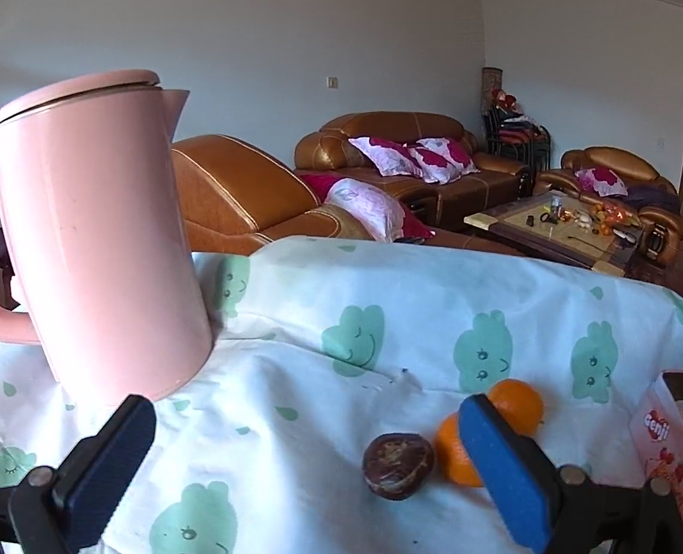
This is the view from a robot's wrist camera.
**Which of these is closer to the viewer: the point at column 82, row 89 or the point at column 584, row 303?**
the point at column 82, row 89

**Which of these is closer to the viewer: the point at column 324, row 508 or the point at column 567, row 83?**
the point at column 324, row 508

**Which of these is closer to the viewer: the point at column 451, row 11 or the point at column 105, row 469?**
the point at column 105, row 469

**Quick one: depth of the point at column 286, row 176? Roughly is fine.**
1.13 meters

